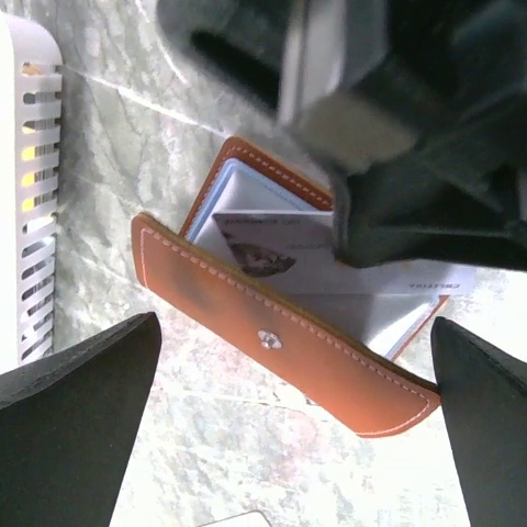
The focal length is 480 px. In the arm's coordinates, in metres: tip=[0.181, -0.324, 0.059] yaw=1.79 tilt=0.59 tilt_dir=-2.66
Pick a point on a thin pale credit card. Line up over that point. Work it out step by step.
Thin pale credit card: pixel (310, 273)
Where the gripper would land: (314, 281)
Gap right in the picture ≈ -0.002 m
Gap up in the picture ≈ 0.002 m
Picture right, in the arm's axes = (cos(yaw), sin(yaw)) = (cos(1.79), sin(1.79)) = (-0.217, 0.976)
Picture up, in the arm's axes = (-sin(yaw), cos(yaw)) = (-0.976, -0.217)
Move = gap right × picture right + gap up × picture up = -0.002 × (-0.217, 0.976) + 0.002 × (-0.976, -0.217) = (-0.002, -0.002) m
Target = tip + move = (0.181, -0.324) + (-0.002, -0.002) = (0.179, -0.326) m
Length of the move = √((-0.002)² + (-0.002)²) = 0.003 m
Lined up before the move (within 0.02 m)? 0.003 < 0.02, so yes
